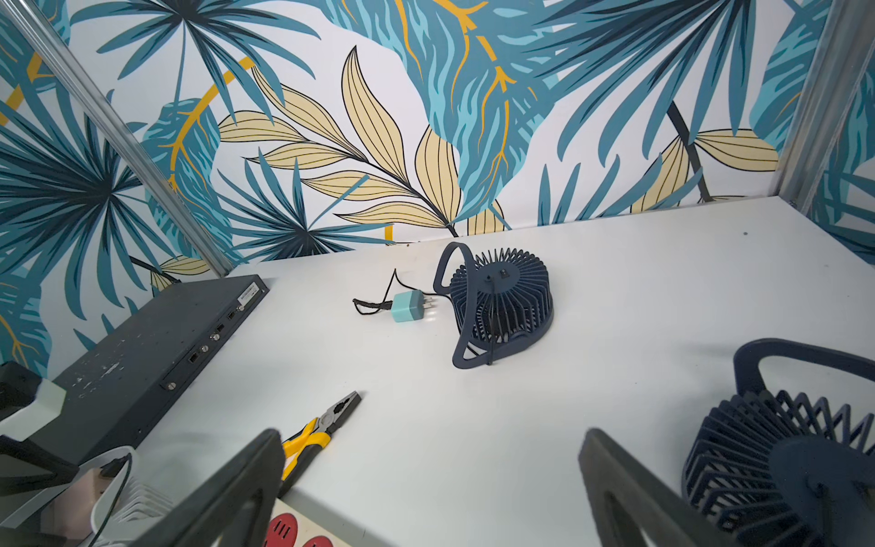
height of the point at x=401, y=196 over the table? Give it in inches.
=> It's 3.5 inches up.
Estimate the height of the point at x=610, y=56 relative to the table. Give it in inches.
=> Its height is 8.9 inches.
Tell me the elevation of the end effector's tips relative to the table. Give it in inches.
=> The drop is 8.8 inches.
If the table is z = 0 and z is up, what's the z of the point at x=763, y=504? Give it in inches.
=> Its height is 2.5 inches.
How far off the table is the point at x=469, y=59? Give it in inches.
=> Its height is 10.7 inches.
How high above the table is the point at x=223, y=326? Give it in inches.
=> Its height is 1.0 inches.
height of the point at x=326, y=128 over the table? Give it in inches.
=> Its height is 9.4 inches.
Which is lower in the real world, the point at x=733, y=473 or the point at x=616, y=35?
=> The point at x=733, y=473 is lower.
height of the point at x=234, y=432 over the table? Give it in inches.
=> It's 0.0 inches up.
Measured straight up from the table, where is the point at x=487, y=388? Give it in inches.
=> Its height is 0.0 inches.
